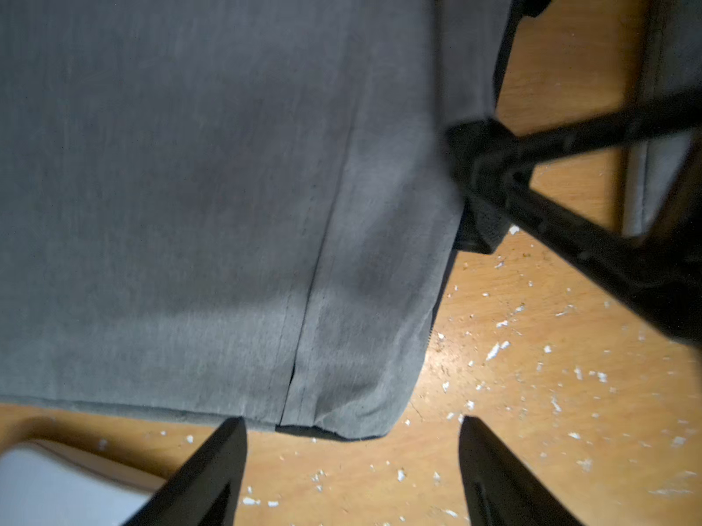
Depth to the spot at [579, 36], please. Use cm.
~19.2cm.

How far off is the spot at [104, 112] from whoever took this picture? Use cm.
~11.6cm.

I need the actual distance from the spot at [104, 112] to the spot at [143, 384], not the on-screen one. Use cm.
~12.1cm.

